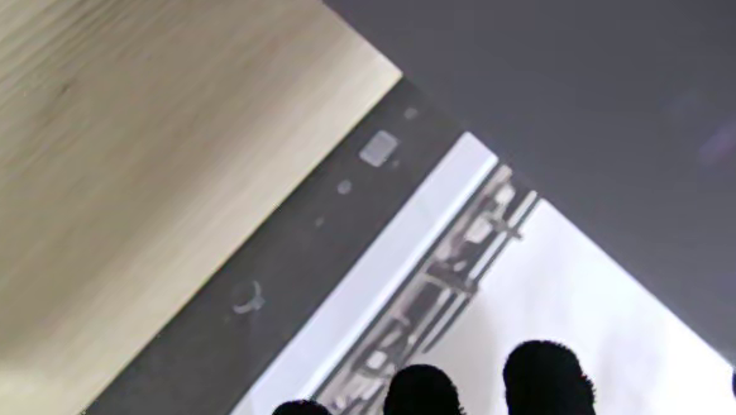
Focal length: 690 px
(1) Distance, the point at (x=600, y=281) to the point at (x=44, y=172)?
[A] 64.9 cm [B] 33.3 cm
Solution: [B]
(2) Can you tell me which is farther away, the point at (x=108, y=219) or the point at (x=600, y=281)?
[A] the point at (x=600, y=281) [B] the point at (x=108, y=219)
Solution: [A]
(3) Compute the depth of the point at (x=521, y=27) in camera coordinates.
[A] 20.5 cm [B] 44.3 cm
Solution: [A]
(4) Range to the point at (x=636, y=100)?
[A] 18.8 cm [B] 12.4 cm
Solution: [A]
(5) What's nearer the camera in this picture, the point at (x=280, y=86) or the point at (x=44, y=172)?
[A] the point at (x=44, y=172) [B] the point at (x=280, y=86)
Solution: [A]
